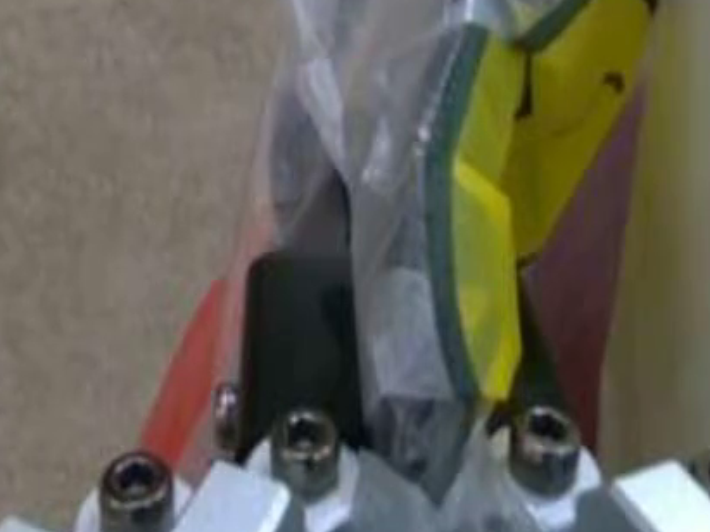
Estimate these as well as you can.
Camera distance of pixel (57, 367)? No need to be exact.

I'd say 473mm.

Depth of pixel (144, 253) from the viewer? No need to be exact.

About 518mm.

pixel (705, 68) or pixel (40, 453) nearer to camera

Pixel (705, 68).

What distance separates pixel (64, 474) from the camera? No need to be exact.

It's roughly 451mm from the lens.

Kindly provide the distance between pixel (40, 453) and pixel (705, 68). No need to be exact.

405mm

Depth to pixel (78, 436), please. No need to be exact.

460mm.

